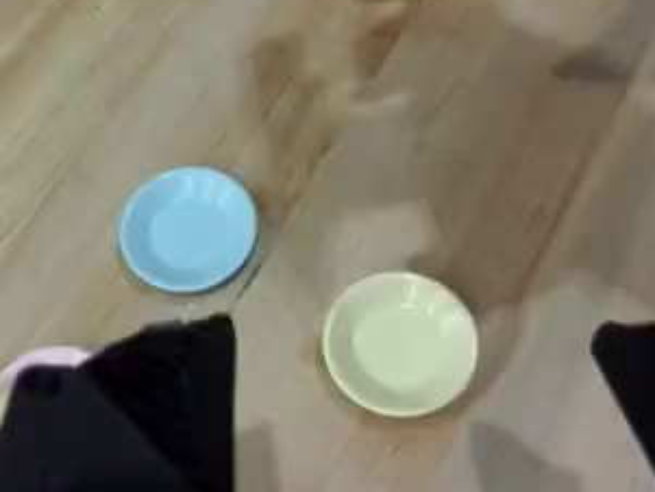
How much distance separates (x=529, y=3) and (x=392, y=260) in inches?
7.89

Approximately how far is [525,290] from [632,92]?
0.479ft

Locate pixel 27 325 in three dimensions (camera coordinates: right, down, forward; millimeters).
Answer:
(-170, 45, 433)

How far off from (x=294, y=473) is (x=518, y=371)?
12.8 cm

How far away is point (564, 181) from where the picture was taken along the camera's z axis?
18.54 inches

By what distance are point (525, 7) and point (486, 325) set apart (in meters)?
0.218

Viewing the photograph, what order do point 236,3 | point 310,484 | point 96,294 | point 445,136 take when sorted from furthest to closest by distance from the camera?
point 236,3 → point 445,136 → point 96,294 → point 310,484

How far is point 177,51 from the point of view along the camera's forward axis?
20.29 inches

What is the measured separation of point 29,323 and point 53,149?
0.116 meters

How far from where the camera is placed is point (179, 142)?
0.485 metres

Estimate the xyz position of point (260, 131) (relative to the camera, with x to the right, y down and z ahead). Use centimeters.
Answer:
(-4.2, -7.0, 48.8)

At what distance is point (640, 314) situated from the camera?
43.4cm

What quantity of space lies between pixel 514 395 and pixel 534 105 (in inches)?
7.06

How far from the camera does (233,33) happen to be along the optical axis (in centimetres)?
52.1

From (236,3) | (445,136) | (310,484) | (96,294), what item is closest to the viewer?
(310,484)

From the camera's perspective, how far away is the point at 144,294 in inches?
17.36

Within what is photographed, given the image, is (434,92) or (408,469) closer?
(408,469)

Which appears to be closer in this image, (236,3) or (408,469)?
(408,469)

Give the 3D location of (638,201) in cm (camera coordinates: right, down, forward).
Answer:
(17.1, -2.4, 46.6)

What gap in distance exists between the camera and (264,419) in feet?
1.346

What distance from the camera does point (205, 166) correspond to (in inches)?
18.84

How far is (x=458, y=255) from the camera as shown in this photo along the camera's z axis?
0.451 metres

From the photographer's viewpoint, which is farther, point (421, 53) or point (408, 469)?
point (421, 53)
